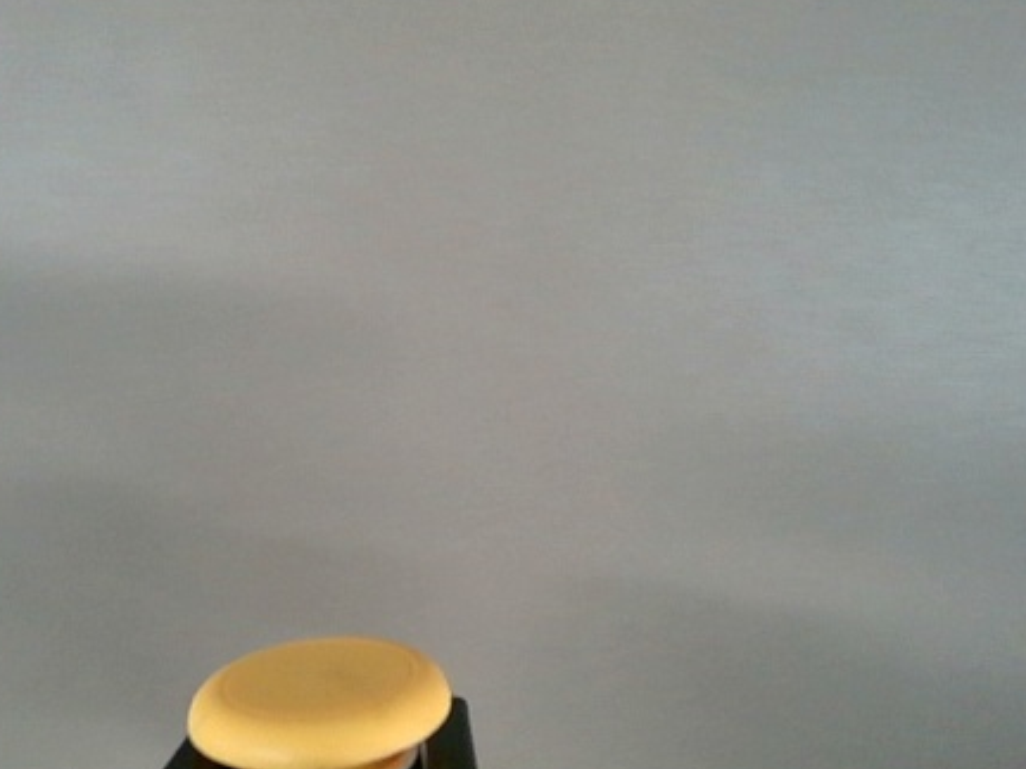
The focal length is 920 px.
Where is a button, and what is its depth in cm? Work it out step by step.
Position in the image: (317, 717)
Edges: (188, 716), (447, 716)
Apparent span = 447 - 188 = 259 px
Real span: about 3.6 cm
Depth = focal length * real span / apparent span = 920 * 3.6 / 259 = 12.8 cm
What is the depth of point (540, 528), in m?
0.274
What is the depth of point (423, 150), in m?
0.261
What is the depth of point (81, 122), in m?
0.272
